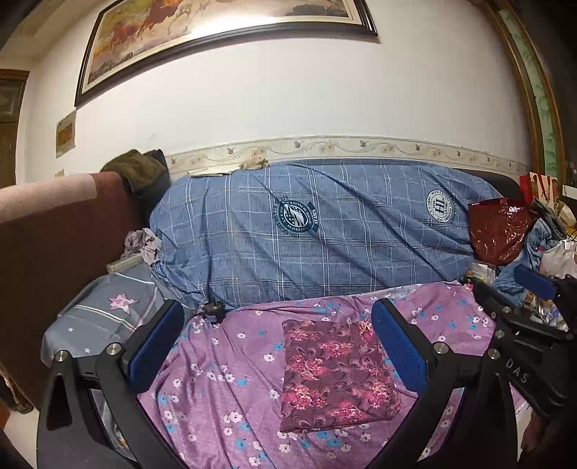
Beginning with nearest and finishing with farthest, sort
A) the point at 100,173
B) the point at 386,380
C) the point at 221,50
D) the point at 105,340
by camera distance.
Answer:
the point at 386,380 → the point at 105,340 → the point at 100,173 → the point at 221,50

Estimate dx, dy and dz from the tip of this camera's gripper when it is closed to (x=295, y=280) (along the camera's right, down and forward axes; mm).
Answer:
(57, 99, 536)

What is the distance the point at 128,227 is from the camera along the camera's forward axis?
0.747 metres

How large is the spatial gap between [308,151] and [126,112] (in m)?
0.993

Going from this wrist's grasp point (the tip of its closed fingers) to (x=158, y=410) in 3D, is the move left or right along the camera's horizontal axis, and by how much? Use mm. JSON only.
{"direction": "left", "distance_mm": 228}

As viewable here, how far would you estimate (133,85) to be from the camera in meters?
0.803

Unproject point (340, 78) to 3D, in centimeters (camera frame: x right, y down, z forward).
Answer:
(28.8, -72.1, 79.5)

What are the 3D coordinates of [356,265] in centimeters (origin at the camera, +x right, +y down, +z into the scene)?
(24.6, 9.0, 65.3)

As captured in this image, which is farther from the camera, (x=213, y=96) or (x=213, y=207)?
(x=213, y=96)

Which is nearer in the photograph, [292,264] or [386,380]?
[386,380]

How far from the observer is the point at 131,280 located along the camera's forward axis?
0.607m

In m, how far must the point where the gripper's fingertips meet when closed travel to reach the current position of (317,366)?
0.349

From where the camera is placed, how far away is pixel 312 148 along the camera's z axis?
889 millimetres

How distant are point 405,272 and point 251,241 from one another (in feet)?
1.670

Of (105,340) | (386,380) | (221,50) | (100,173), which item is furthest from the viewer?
(221,50)

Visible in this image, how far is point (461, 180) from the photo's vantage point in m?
0.633

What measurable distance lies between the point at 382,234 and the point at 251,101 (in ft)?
2.512

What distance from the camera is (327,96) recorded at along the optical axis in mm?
826

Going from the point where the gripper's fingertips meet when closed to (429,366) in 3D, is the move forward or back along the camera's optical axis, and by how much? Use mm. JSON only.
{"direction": "back", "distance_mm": 78}

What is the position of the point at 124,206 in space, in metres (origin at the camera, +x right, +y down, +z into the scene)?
(-0.595, -0.117, 0.713)

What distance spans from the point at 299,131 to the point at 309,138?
55mm

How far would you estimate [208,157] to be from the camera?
921mm

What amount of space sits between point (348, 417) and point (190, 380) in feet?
1.080

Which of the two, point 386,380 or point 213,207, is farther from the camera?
point 213,207

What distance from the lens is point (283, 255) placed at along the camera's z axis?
681 millimetres

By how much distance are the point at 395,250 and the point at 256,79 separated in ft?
2.953

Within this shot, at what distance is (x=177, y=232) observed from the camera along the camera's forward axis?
703 mm
